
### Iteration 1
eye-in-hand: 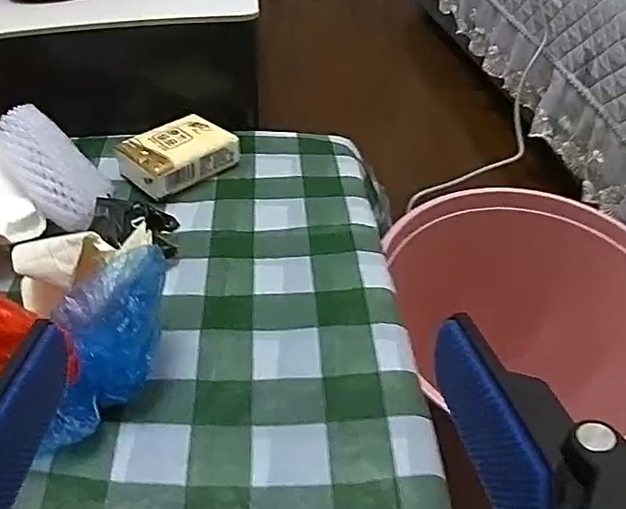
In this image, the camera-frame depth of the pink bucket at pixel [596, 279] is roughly 17.3 in.
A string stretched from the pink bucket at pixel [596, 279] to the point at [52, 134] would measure 17.3 in.
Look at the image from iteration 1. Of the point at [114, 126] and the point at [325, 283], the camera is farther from the point at [114, 126].

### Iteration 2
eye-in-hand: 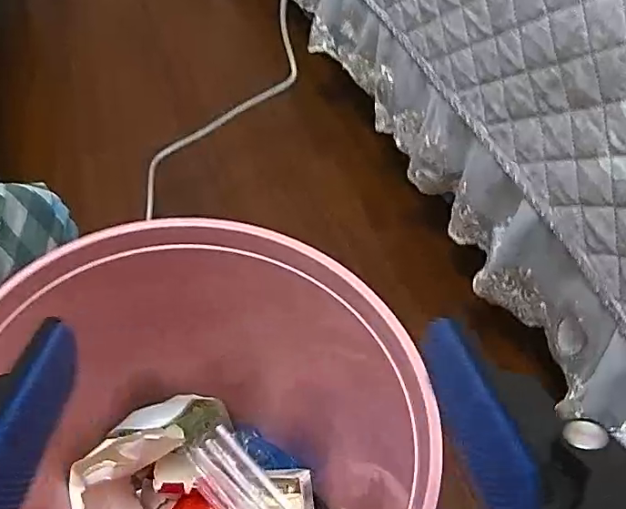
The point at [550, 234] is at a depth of 17.5 in.
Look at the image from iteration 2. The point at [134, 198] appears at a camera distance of 27.4 in.
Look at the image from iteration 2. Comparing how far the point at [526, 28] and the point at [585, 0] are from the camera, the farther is the point at [526, 28].
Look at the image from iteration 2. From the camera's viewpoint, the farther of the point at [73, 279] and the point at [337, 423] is the point at [337, 423].
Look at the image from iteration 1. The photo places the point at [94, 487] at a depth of 8.3 in.
